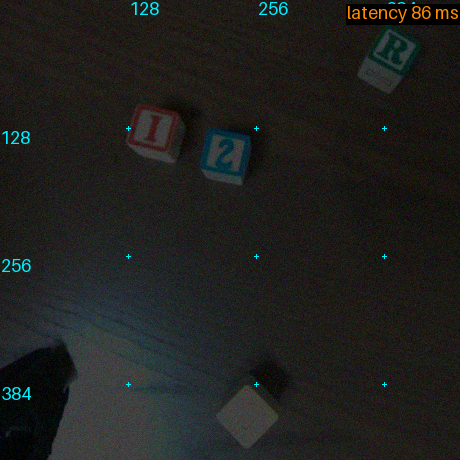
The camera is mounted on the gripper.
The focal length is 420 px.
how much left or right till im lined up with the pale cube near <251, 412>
Left: 0.5 cm
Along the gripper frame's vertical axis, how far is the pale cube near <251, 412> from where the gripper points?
Down: 14.7 cm
